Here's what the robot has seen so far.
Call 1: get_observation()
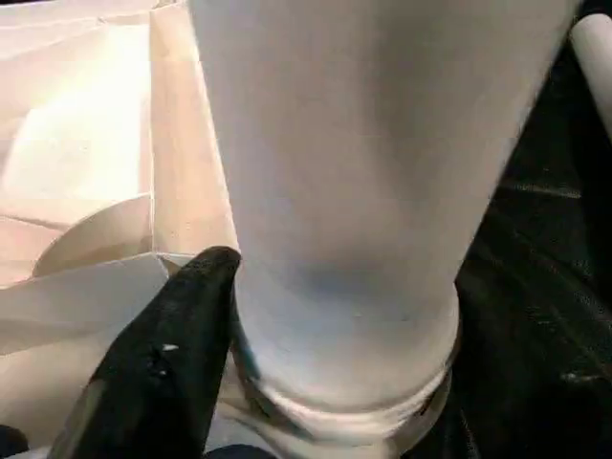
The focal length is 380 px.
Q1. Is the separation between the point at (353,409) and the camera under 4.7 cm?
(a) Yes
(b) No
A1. b

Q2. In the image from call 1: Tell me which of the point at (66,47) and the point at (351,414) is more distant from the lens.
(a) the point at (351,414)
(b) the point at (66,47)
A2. b

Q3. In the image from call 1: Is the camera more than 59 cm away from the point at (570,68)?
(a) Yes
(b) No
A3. b

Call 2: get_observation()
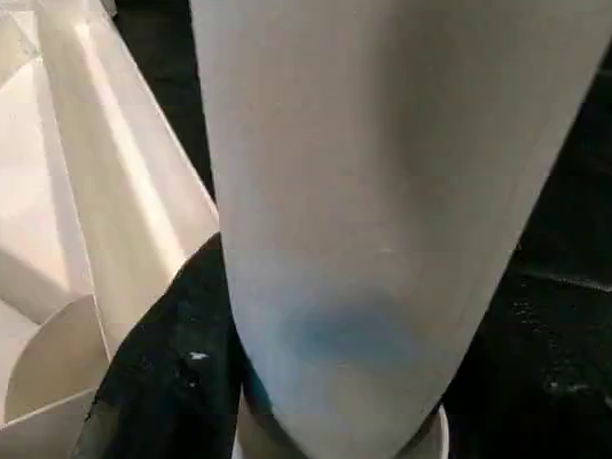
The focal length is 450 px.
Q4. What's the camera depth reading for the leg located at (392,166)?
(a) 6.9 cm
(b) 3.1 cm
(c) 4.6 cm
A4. c

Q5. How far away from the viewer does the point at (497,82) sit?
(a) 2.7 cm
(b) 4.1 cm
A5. b

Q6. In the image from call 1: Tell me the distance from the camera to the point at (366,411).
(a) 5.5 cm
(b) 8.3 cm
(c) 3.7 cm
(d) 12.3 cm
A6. b

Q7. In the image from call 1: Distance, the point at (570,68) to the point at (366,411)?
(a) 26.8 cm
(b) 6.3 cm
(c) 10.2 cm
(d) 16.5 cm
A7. a

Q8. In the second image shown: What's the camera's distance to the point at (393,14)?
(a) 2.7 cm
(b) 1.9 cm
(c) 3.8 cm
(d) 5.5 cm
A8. c

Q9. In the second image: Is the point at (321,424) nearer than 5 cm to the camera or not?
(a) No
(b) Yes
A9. a

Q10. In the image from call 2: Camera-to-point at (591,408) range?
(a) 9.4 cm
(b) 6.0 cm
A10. b

